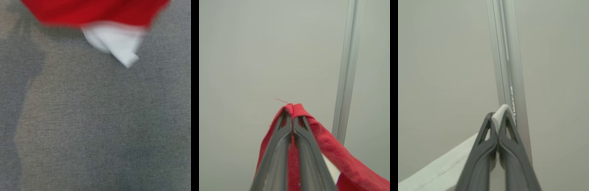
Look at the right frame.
**From this vantage point, how far off is the spot at 487,60? Answer in a sentence.**
It's 52 centimeters away.

**Taking depth into account, what's the distance between the spot at 454,16 and the spot at 446,97? Tell me briefly.**
roughly 24 centimeters

**Between the spot at 507,79 and the spot at 407,164, which is further from where the shot was taken? Answer in a sentence.**
That would be the spot at 407,164.

**Tell me the distance from the camera to the spot at 471,101. Answer in a sentence.**
The depth is 53 centimeters.

**What is the distance between the camera and the spot at 454,16? Tell me briefly.**
Somewhere near 53 centimeters.

**Between the spot at 407,164 and the spot at 507,79, how far is it? Tell me briefly.**
About 44 centimeters, straight-line.

